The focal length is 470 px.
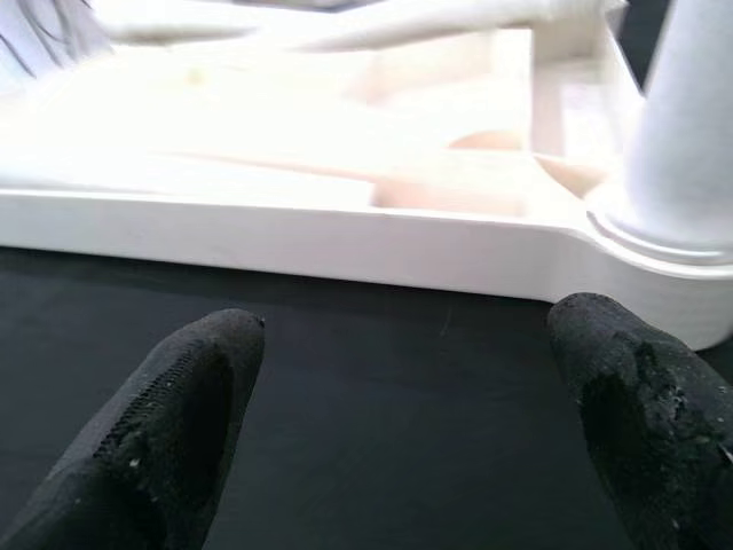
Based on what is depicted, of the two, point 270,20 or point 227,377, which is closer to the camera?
point 227,377

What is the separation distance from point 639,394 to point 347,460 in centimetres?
9.5

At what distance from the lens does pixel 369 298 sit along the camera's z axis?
0.636 feet

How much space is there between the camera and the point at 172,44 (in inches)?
15.89

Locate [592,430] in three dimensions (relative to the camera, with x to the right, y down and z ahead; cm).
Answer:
(3.9, 2.8, 8.1)

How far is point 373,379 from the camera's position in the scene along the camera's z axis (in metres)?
0.163

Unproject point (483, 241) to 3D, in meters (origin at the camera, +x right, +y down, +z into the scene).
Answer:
(0.040, -0.010, 0.159)

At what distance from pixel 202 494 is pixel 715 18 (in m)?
0.135

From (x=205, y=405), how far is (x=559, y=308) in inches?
2.80

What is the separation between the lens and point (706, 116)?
108mm

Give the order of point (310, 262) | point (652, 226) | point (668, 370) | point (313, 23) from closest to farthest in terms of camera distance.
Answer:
1. point (668, 370)
2. point (652, 226)
3. point (310, 262)
4. point (313, 23)

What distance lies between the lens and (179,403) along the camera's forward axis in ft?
0.215

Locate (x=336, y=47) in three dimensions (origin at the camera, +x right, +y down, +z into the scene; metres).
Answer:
(-0.024, -0.165, 0.343)

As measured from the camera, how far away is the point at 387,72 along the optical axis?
1.049 feet

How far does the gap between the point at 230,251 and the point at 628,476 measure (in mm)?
167

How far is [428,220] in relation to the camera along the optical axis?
160 millimetres

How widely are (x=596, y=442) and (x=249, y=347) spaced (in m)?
0.064

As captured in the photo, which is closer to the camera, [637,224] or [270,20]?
[637,224]

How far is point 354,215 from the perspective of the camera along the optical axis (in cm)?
16.9

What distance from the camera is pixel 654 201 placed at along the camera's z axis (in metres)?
0.128

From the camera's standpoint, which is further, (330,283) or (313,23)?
(313,23)

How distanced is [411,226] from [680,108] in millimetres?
83

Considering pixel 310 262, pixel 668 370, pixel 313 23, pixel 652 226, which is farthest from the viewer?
pixel 313 23
